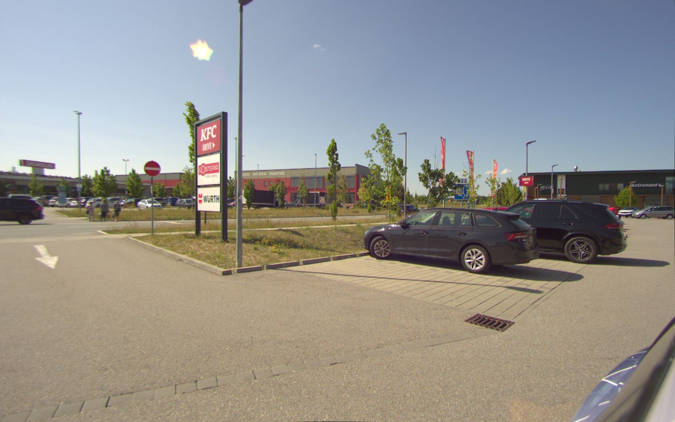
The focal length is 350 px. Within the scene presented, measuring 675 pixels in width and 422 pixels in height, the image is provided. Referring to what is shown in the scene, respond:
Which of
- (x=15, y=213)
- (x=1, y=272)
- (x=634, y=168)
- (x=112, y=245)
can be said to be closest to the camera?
(x=1, y=272)

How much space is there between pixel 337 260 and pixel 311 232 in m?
9.55

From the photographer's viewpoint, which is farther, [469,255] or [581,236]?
[581,236]

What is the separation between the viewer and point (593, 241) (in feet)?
32.2

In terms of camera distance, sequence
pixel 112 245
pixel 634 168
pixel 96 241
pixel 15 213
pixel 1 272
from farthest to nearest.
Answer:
1. pixel 634 168
2. pixel 15 213
3. pixel 96 241
4. pixel 112 245
5. pixel 1 272

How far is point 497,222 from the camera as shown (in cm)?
803

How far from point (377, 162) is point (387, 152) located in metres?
0.97

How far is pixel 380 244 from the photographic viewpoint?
978 centimetres

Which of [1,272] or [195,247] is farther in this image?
[195,247]

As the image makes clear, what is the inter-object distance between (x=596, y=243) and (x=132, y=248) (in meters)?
13.6

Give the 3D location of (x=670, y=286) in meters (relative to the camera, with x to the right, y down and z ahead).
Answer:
(6.49, 1.47, 6.71)

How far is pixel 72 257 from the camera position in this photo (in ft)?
29.1

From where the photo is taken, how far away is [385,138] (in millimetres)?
18493

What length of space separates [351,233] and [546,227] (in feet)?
37.9

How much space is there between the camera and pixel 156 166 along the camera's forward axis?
45.6 feet

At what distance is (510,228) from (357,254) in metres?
4.17

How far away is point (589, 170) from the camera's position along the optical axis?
79.5m

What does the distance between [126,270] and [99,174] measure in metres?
39.2

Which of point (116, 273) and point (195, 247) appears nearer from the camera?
point (116, 273)

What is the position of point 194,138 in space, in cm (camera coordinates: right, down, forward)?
(-547, -258, 1374)

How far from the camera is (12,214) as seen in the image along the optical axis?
853 inches

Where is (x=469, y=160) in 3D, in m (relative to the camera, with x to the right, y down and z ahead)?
(11.08, -3.66, 28.26)

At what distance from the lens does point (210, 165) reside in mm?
12876
